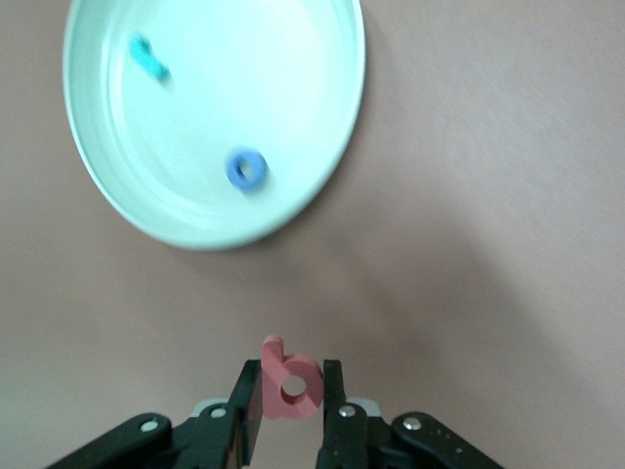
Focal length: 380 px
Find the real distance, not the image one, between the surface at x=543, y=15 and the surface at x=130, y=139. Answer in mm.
It's about 248 mm.
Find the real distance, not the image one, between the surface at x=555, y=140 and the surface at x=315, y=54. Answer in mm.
It's about 132 mm.
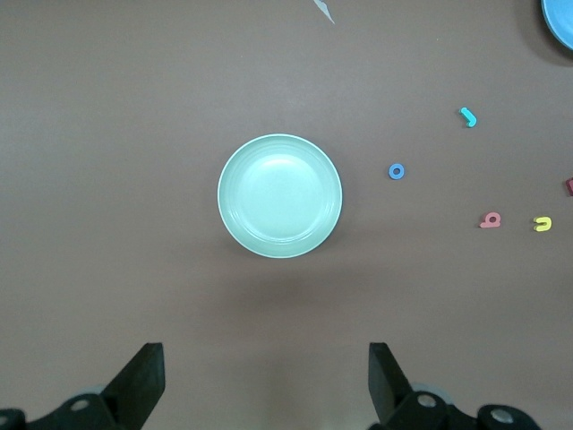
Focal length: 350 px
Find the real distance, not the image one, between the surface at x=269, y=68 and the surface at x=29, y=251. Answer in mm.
It's about 518 mm.
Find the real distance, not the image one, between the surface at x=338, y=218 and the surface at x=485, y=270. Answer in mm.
It's about 267 mm.
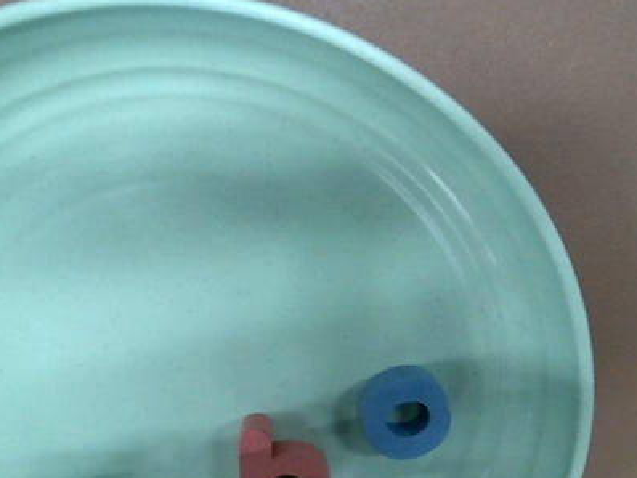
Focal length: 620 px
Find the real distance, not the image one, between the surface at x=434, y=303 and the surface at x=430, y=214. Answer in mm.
It's about 23 mm.
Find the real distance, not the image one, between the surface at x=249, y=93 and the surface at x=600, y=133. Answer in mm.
It's about 89 mm.
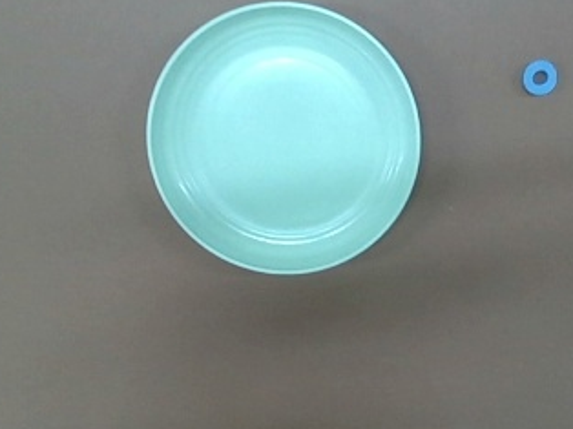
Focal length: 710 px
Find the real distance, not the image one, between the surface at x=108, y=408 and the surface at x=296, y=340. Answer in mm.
It's about 170 mm.
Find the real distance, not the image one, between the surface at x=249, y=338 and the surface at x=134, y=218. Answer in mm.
It's about 133 mm.
